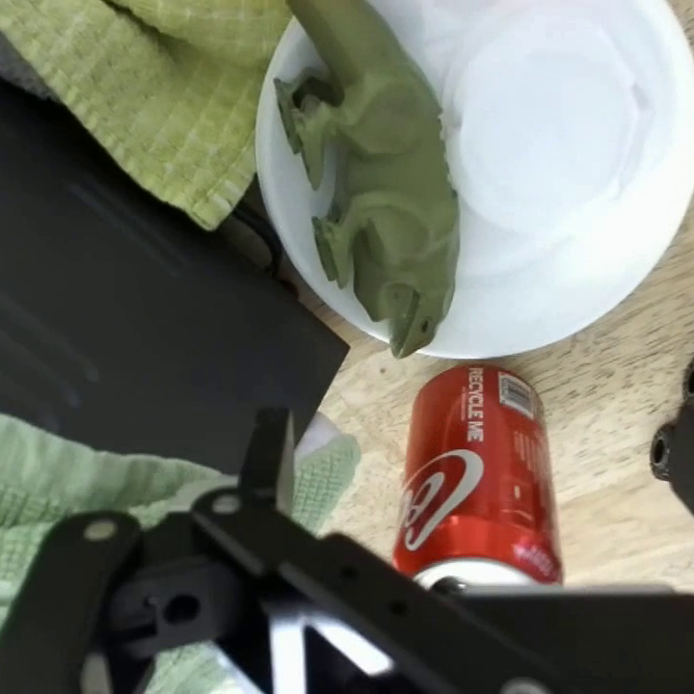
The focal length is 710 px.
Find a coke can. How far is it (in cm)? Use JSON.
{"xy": [480, 531], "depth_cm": 24.8}
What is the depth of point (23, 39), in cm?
22.9
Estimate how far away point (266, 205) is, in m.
0.305
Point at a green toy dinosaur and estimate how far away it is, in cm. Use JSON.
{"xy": [364, 109], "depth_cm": 24.8}
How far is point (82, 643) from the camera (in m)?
0.085
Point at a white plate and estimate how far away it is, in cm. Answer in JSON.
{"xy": [535, 287], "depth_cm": 30.6}
